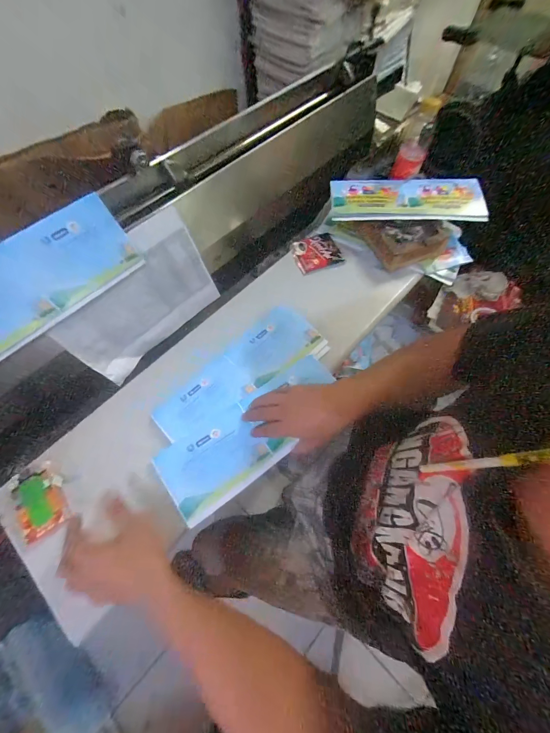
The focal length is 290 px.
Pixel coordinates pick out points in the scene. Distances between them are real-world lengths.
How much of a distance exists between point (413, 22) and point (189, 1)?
0.900 metres

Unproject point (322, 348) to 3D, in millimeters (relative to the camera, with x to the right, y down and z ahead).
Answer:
(85, -32, 515)

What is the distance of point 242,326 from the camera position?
1.746 ft

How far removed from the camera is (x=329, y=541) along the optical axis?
0.466 m

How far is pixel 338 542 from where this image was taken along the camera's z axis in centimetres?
45.2

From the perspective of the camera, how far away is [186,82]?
33.68 inches

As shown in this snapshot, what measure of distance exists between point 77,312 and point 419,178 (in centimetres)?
72.5

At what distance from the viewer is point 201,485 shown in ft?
1.398

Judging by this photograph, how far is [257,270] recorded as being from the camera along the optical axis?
770 millimetres

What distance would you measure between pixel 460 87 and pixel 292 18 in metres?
1.775

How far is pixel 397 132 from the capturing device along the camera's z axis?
114.0 centimetres

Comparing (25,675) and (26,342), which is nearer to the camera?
(26,342)

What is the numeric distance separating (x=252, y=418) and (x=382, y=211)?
0.486 m

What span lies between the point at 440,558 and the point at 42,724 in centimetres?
107.4

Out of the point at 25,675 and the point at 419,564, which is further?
the point at 25,675

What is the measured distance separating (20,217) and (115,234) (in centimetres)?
60.1

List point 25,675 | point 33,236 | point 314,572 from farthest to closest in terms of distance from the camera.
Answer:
1. point 25,675
2. point 314,572
3. point 33,236

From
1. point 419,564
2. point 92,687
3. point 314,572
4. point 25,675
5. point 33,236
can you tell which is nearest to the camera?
point 419,564

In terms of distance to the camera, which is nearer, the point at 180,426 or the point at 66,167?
the point at 180,426

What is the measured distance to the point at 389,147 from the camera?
3.868ft

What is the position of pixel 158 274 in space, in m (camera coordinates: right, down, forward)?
(-0.215, -0.169, 0.530)

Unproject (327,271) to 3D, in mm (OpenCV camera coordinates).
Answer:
(110, -198, 601)

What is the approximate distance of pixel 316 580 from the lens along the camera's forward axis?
0.448 meters
